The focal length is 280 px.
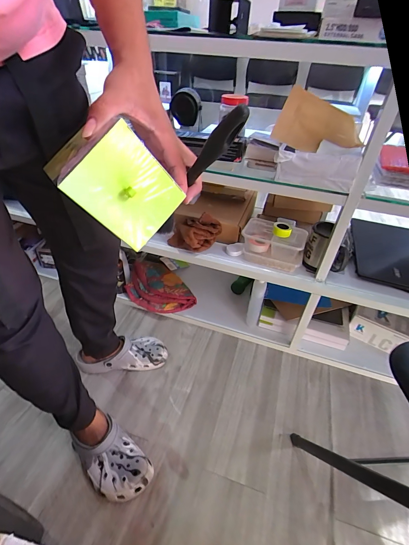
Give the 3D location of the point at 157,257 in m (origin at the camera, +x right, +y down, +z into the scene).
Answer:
(-0.201, -0.063, 1.176)

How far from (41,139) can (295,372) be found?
875mm

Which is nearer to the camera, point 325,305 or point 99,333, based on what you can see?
point 99,333

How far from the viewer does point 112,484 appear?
23.61 inches

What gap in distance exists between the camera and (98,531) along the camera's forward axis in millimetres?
567

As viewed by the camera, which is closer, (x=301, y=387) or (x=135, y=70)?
(x=135, y=70)

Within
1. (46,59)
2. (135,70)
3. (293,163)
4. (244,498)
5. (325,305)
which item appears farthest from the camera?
(325,305)

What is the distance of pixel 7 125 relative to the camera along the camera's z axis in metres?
0.35

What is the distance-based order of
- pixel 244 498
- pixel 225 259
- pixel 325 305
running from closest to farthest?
pixel 244 498, pixel 225 259, pixel 325 305

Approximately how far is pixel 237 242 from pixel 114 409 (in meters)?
0.58

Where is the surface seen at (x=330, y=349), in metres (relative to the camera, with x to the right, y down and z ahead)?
(0.419, 0.258, 0.920)

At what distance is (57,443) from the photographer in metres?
0.69

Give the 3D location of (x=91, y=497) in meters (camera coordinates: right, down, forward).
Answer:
(-0.251, 0.499, 0.612)

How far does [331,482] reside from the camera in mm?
644

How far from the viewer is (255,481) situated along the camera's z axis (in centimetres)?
65.1

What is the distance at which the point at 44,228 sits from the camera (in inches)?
20.13

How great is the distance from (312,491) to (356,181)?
683 millimetres

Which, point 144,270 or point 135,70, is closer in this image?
point 135,70

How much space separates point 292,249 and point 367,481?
49.0 cm

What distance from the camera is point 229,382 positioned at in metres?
0.85

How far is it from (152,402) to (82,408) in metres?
0.21

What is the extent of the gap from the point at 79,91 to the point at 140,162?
0.28 meters

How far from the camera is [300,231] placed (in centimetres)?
74.2
